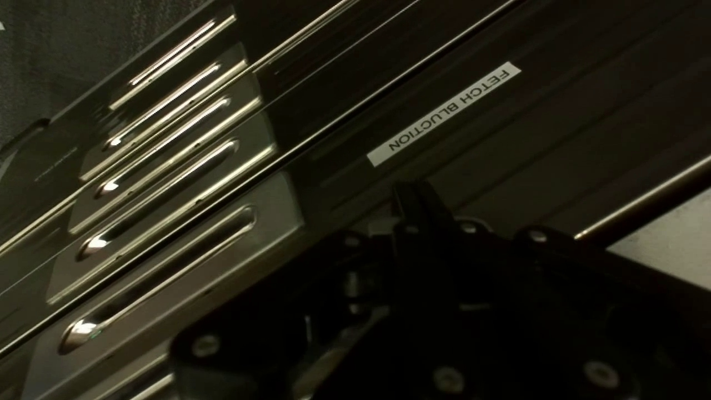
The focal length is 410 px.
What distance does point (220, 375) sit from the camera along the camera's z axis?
0.077m
